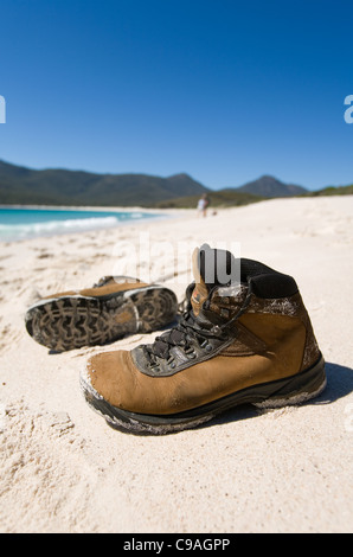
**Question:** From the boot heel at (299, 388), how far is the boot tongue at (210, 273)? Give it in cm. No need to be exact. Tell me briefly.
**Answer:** Roughly 18 centimetres in a straight line.

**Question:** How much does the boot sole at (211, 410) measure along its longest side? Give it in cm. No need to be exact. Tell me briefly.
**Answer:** Around 27 centimetres, longest side.

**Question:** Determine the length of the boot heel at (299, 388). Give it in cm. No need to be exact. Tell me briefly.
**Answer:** My estimate is 10 centimetres.

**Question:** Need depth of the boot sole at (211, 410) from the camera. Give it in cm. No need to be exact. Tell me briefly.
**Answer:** About 46 centimetres from the camera.

